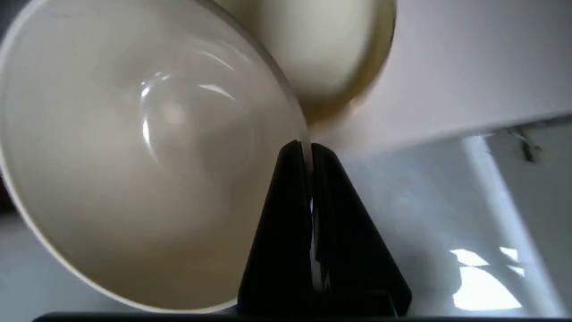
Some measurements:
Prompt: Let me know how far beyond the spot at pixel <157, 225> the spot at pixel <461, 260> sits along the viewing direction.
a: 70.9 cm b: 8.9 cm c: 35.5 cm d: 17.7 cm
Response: c

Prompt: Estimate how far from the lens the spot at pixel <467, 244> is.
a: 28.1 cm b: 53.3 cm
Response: b

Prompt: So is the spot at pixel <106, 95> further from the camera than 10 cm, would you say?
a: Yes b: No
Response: a

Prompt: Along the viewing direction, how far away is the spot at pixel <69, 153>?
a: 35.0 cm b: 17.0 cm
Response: b

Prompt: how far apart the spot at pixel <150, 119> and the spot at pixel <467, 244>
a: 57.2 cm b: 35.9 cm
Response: a

